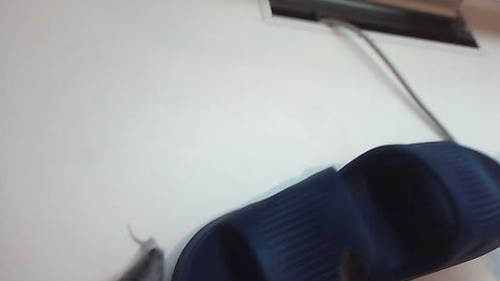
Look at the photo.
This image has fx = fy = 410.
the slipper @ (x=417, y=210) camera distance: 35.0 centimetres
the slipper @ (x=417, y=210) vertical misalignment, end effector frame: down: 17.3 centimetres
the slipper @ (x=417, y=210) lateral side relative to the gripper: right
